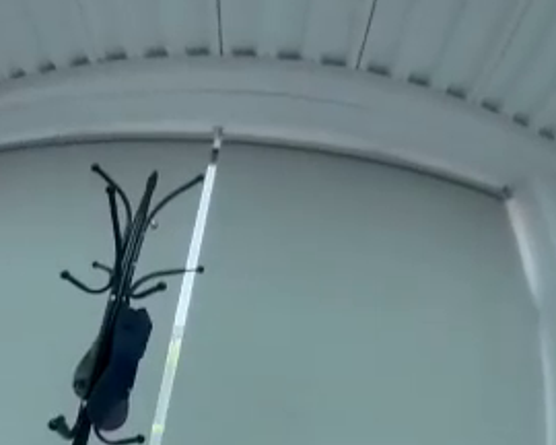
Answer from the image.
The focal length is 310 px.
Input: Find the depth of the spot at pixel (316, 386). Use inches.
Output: Roughly 40.1 in.
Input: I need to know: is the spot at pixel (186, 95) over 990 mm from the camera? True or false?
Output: True.
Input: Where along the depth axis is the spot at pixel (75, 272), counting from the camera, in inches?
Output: Close to 45.4 in.
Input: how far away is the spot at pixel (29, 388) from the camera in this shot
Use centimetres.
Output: It's 81.8 cm away.
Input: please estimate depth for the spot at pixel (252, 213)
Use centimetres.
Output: Estimated at 144.4 cm.
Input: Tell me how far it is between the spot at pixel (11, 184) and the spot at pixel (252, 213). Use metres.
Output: My estimate is 1.405 m.
